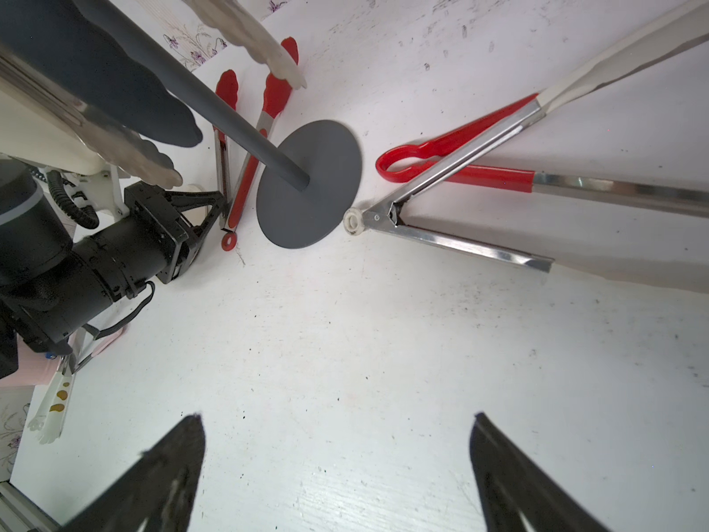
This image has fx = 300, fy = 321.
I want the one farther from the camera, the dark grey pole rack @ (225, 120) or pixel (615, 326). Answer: The dark grey pole rack @ (225, 120).
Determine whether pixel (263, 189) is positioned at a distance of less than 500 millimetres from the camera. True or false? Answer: True.
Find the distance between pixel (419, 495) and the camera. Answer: About 210 millimetres.
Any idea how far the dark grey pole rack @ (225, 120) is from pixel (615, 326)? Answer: About 292 millimetres.
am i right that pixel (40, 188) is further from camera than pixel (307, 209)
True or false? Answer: False.
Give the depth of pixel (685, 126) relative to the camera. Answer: About 192 millimetres.
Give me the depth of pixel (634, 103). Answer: About 206 millimetres.
